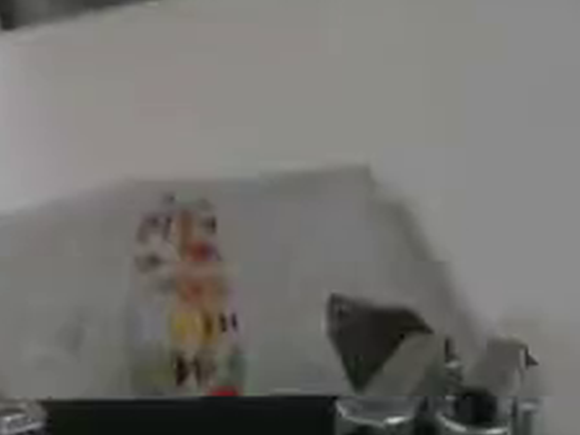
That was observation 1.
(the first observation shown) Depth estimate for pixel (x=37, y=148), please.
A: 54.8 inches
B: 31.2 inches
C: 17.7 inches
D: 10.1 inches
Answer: C
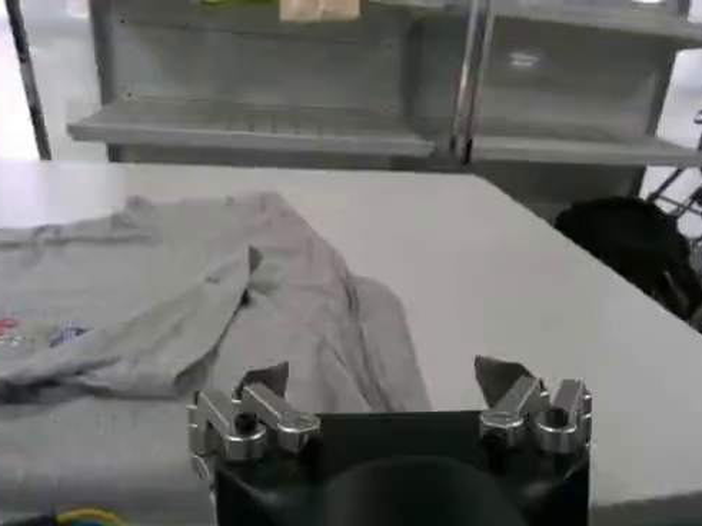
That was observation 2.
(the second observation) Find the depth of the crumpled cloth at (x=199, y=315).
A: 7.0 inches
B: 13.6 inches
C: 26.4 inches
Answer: B
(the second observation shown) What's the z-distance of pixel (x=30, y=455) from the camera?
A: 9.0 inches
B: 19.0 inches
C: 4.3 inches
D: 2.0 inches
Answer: A
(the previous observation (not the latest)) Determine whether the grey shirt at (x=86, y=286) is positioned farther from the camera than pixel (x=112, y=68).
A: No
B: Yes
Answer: A
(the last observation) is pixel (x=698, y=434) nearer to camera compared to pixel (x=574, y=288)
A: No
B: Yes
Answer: B
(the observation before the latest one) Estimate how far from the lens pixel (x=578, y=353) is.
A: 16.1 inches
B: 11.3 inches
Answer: B
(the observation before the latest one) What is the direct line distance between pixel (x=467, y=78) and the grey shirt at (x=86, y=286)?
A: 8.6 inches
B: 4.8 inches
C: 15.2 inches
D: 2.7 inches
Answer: A
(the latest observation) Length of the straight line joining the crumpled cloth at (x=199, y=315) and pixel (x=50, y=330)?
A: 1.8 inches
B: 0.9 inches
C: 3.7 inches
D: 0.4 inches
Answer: C
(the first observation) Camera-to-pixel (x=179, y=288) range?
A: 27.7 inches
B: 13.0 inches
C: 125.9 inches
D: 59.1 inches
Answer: B
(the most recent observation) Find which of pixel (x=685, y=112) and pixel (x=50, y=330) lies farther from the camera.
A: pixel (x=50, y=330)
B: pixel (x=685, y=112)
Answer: B
